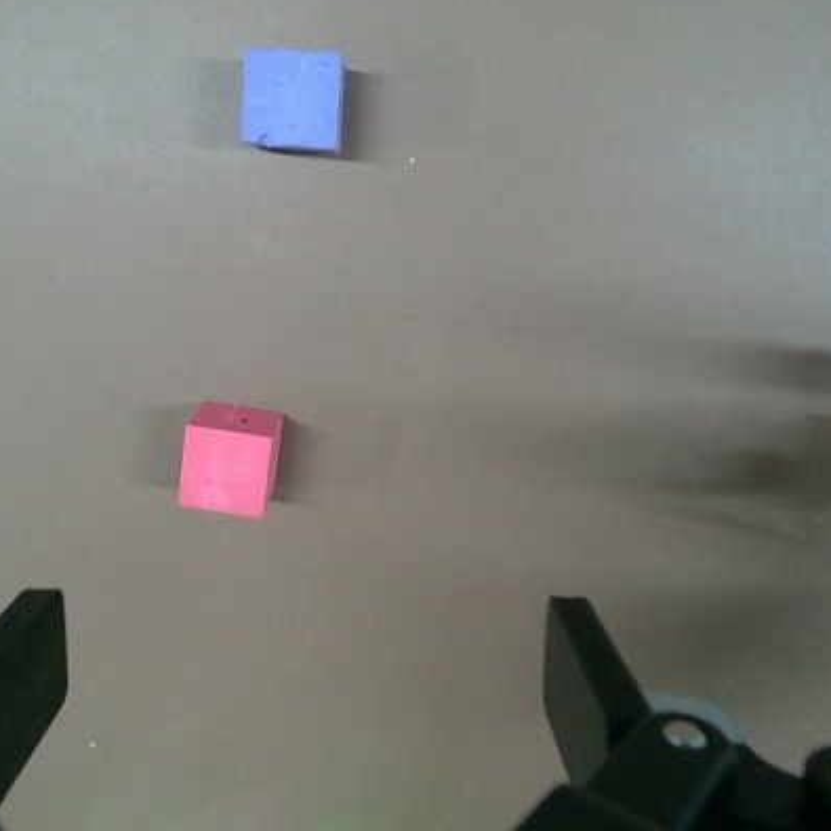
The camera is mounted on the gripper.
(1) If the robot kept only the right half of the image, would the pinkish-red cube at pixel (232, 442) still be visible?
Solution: no
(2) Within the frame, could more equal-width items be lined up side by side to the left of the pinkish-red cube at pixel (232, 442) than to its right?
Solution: no
